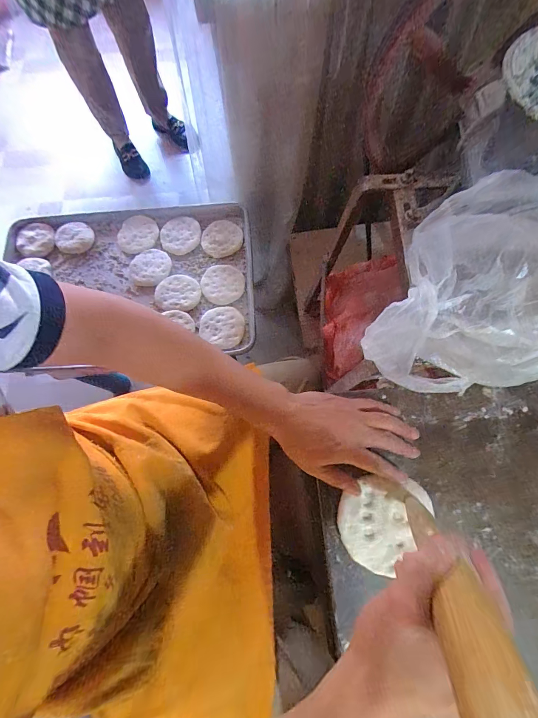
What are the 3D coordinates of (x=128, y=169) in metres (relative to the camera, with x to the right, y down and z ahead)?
(-0.755, -1.020, 1.741)

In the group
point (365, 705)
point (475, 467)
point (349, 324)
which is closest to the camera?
point (365, 705)

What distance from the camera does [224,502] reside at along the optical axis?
51.3 cm

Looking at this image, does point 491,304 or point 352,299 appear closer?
point 491,304

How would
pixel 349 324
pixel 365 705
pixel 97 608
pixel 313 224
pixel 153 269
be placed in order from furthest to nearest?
pixel 313 224 > pixel 153 269 > pixel 349 324 > pixel 97 608 > pixel 365 705

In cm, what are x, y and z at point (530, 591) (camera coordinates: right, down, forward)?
(28.7, 25.5, 35.5)

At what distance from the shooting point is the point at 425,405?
0.415 metres

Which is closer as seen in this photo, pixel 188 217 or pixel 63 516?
pixel 63 516

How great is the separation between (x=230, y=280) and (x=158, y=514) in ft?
1.762

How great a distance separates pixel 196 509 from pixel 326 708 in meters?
0.281

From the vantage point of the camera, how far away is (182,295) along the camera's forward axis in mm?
790

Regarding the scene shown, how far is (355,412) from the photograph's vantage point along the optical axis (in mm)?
383

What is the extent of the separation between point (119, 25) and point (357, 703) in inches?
76.43

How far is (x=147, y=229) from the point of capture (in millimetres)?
861

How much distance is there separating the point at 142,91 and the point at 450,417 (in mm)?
1986

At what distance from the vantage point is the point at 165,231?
86.1 cm

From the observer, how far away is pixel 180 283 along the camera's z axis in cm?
79.8

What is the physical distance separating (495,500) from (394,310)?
0.971 ft

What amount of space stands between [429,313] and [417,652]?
0.222 metres

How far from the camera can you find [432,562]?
218 mm

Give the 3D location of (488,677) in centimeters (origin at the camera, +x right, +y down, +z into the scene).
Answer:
(9.9, 14.4, 14.7)

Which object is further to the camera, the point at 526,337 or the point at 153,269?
the point at 153,269

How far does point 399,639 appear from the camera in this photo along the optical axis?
0.680 ft
